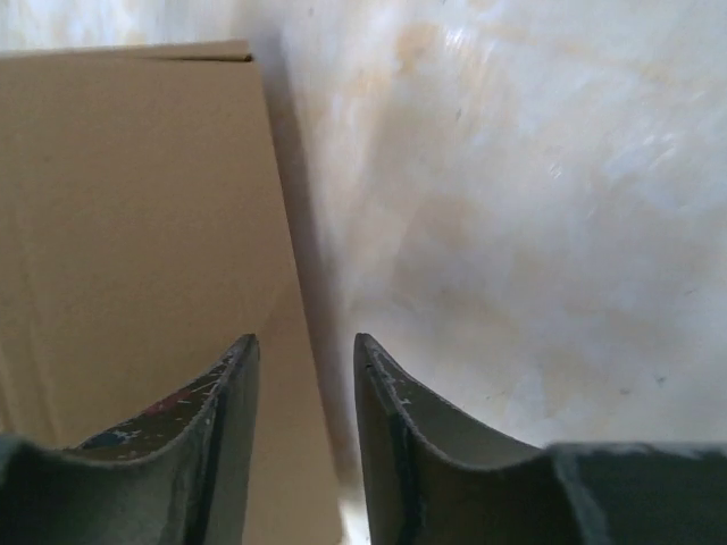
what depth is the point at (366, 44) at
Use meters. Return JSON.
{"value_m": 0.148}

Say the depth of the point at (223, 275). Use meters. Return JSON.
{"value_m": 0.156}

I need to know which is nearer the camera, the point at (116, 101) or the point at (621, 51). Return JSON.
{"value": "point at (621, 51)"}

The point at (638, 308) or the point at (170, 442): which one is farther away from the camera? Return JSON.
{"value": "point at (638, 308)"}

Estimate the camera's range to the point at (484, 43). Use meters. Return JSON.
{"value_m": 0.127}

